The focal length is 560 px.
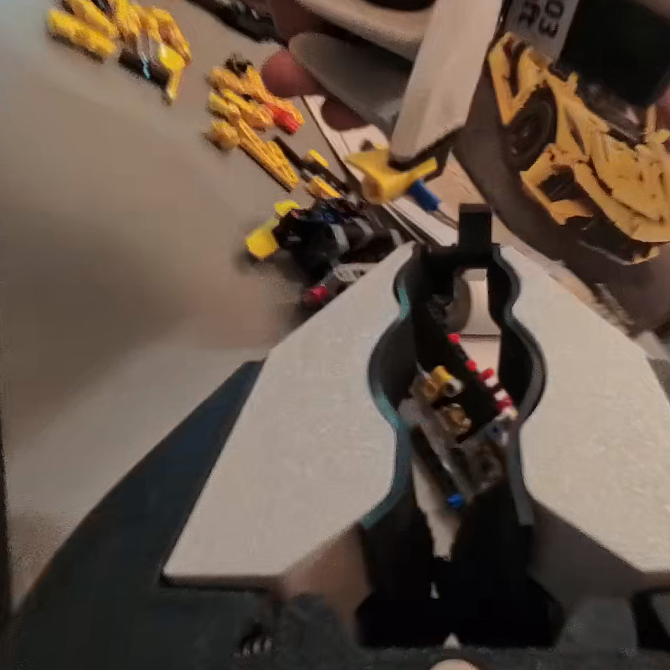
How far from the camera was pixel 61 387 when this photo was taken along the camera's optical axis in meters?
0.194

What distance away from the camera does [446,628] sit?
212mm

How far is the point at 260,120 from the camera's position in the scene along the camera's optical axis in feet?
1.149

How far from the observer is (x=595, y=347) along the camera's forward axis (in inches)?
3.52

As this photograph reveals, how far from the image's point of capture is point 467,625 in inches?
8.34

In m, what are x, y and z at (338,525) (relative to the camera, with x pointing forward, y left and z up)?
(0.071, -0.002, -0.023)

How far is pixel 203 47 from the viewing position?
37.7 cm

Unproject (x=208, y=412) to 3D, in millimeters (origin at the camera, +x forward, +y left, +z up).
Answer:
(92, 17, -11)

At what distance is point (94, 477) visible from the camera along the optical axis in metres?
0.183

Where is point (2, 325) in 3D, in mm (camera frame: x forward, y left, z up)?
(195, 93, 4)

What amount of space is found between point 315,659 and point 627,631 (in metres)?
0.031

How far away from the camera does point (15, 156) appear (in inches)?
9.37

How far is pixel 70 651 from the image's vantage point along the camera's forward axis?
0.217 ft
